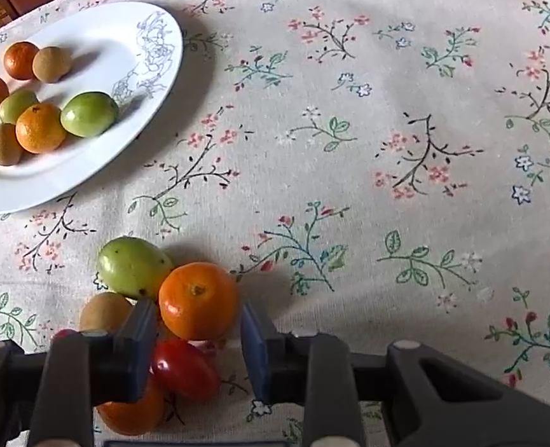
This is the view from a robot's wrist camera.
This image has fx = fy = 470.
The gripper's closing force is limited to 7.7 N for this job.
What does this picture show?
A black gripper is over a group of fruit or vegetables on a floral tablecloth, with a plate of similar items nearby.

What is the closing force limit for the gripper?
7.7 N

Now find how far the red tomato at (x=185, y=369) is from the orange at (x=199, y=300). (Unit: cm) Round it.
3

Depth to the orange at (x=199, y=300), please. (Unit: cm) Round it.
19

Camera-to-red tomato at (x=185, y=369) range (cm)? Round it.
18

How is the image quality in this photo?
The image is slightly soft, but the lighting is good enough to make out the objects clearly.

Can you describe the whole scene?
A table is covered with a pale cloth patterned with small flowers and leafy sprigs. A white plate at the upper left holds small orange, green and brown round items. More round produce, including a shiny red piece, lies on the cloth near the dark gripper fingers at the bottom.

